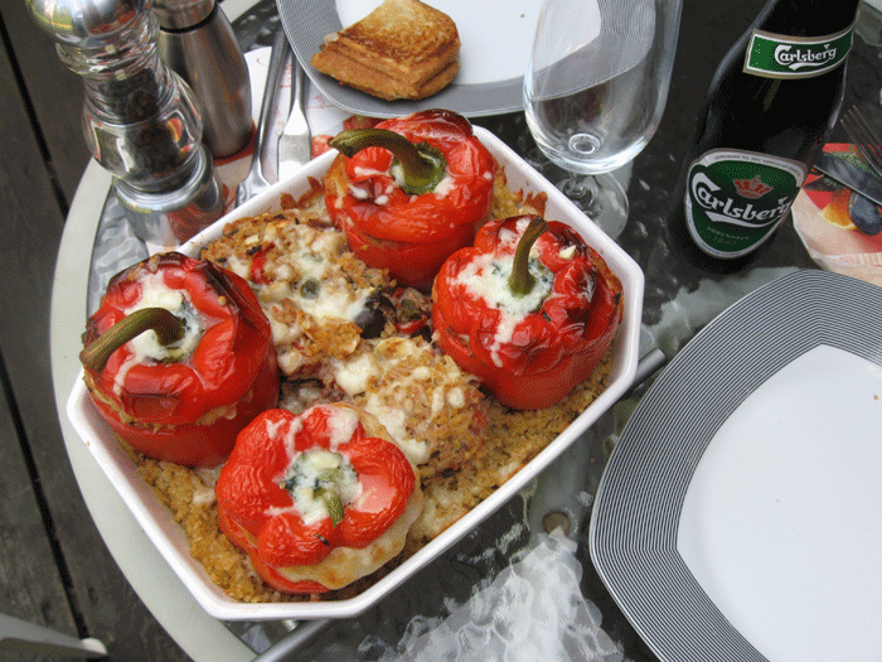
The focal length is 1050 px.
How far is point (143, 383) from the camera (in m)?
0.447
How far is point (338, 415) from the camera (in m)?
0.461
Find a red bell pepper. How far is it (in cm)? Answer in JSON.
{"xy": [179, 358], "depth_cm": 45.5}
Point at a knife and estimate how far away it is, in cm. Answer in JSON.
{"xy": [295, 129], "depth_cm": 64.2}
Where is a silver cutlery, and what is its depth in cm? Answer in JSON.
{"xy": [265, 120], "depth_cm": 65.2}
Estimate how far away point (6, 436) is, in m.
0.781
